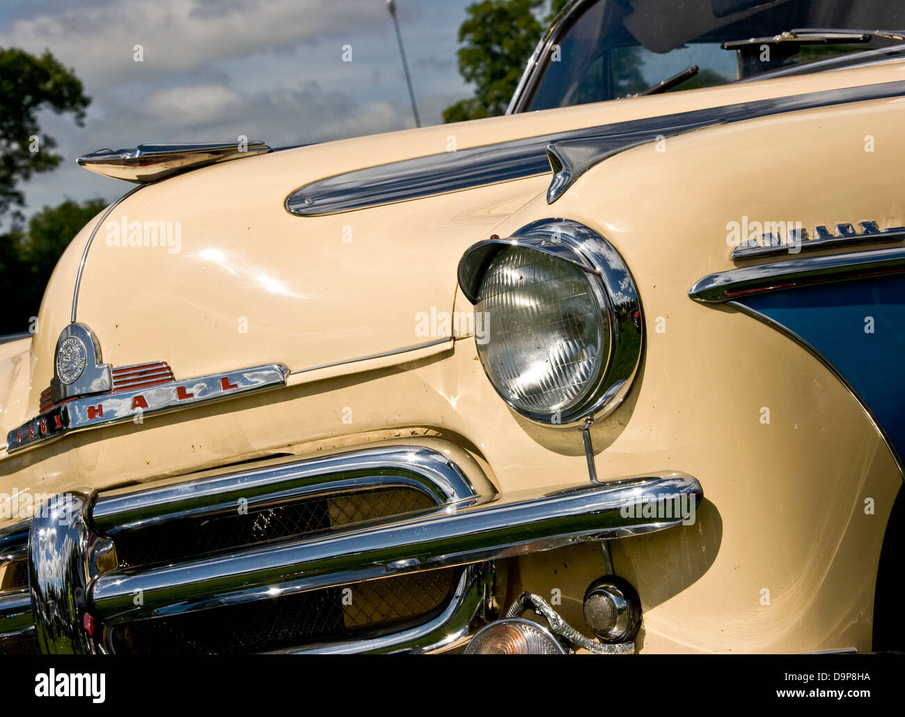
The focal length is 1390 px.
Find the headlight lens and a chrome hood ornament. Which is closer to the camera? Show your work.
Headlight lens: at (542, 332), depth ≈ 136.0 cm
Chrome hood ornament: at (166, 159), depth ≈ 179.1 cm
Depths: 136.0 < 179.1
Closer: headlight lens
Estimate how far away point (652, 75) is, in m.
2.201
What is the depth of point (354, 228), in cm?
162.4
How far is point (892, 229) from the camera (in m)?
1.312
